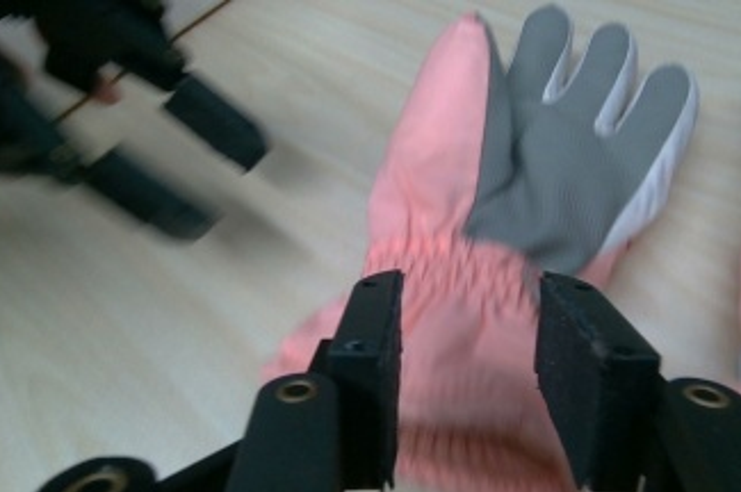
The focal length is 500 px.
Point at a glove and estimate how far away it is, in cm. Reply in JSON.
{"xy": [527, 169], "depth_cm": 17.9}
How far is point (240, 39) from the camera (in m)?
0.31
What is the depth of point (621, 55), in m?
0.21
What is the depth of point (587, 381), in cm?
7.6
